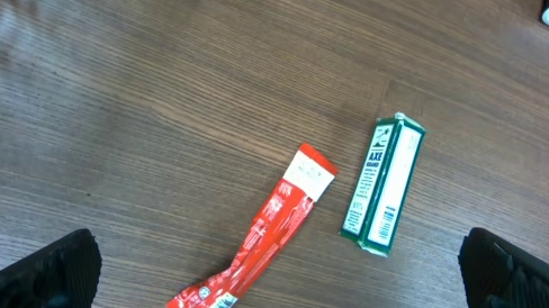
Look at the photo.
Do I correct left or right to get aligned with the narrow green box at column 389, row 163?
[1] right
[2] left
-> 1
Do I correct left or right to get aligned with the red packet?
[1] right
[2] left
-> 2
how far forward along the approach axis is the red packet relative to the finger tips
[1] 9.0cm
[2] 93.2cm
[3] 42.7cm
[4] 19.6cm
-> 1
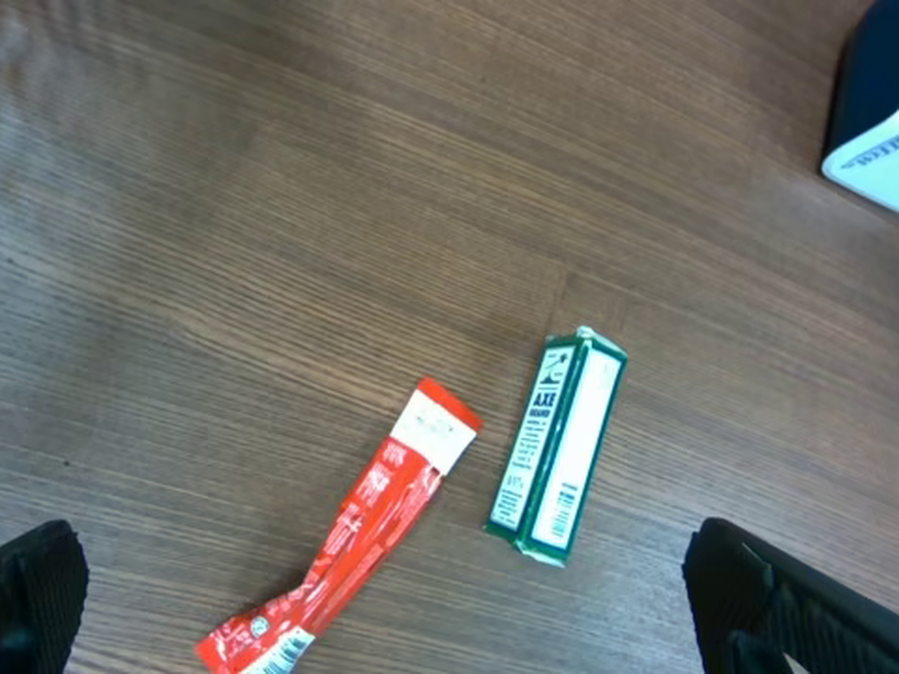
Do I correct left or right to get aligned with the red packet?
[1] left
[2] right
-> 1
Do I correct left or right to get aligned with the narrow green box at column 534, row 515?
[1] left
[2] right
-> 2
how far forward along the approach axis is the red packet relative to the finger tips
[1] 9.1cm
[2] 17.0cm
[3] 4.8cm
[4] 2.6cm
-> 1
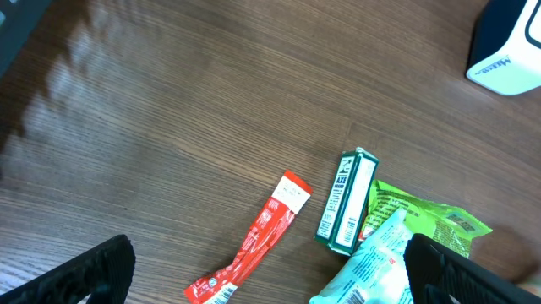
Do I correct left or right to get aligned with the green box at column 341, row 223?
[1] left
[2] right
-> 2
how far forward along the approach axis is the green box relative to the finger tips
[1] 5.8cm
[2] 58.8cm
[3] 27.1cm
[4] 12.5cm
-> 4
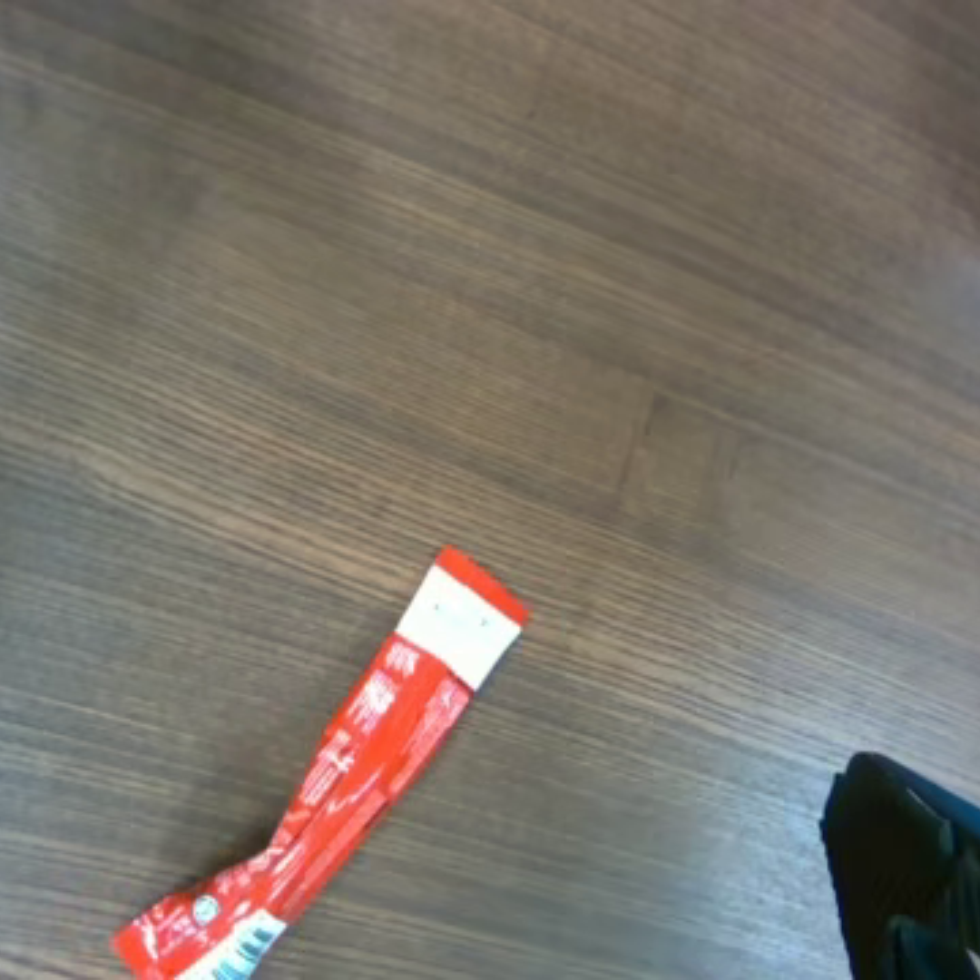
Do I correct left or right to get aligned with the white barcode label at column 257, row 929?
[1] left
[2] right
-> 1
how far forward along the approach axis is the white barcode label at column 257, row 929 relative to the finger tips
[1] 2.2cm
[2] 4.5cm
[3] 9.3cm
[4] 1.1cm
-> 3
